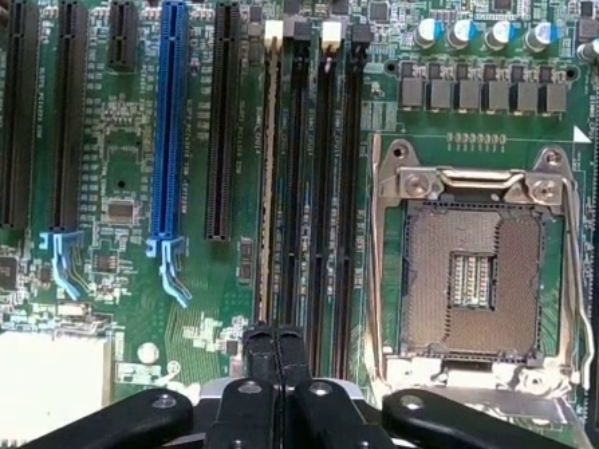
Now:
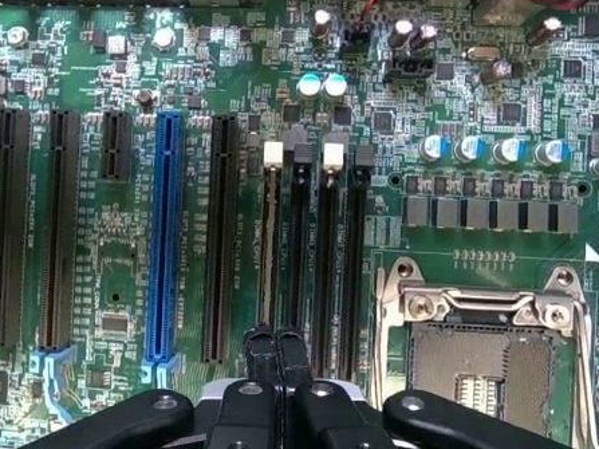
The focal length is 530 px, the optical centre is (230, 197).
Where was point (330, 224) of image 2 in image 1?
[328, 108]
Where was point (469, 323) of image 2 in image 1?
[462, 201]
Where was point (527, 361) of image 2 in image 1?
[518, 236]
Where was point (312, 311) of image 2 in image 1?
[312, 194]
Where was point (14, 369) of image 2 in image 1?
[22, 255]
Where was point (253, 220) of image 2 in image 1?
[255, 107]
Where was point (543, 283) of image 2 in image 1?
[533, 163]
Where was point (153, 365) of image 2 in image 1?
[158, 241]
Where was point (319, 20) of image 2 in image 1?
out of view
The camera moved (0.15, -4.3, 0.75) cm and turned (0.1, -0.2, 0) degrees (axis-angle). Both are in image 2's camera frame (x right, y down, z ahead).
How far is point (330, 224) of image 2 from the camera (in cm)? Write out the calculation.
In image 1: (328, 108)
Lens distortion: small
Without the rotation = (328, 108) rotated by (-0.1, 0.2, 0) degrees = (330, 109)
Disparity in y = 109 - 224 = -115 px
Pixels from centre = 109 - 197 = -88 px
Depth = (focal length * move down - pixels from centre * move ahead) / disparity = (530 * (-4.3) - (-88) * 0.75) / (-115) = (-2279 - (-66)) / (-115) = -2213 / (-115) = 19.2 cm
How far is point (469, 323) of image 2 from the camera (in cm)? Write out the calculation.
In image 1: (462, 201)
Lens distortion: small
Without the rotation = (462, 201) rotated by (-0.1, 0.2, 0) degrees = (464, 202)
Disparity in y = 202 - 323 = -121 px
Pixels from centre = 202 - 197 = 5 px
Depth = (focal length * move down - pixels from centre * move ahead) / disparity = (530 * (-4.3) - 5 * 0.75) / (-121) = (-2279 - 3.75) / (-121) = -2282.75 / (-121) = 18.9 cm
